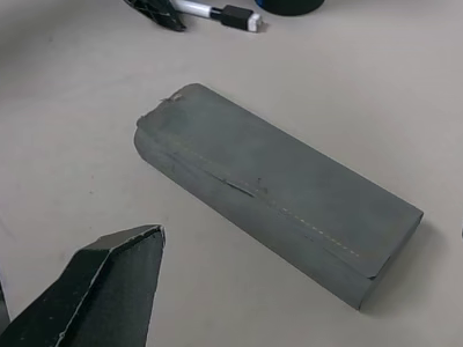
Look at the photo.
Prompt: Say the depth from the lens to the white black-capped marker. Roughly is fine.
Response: It's about 33 cm away.

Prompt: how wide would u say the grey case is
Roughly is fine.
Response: Just about 6 cm.

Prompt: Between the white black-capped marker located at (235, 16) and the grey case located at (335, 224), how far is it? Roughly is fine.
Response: roughly 19 cm

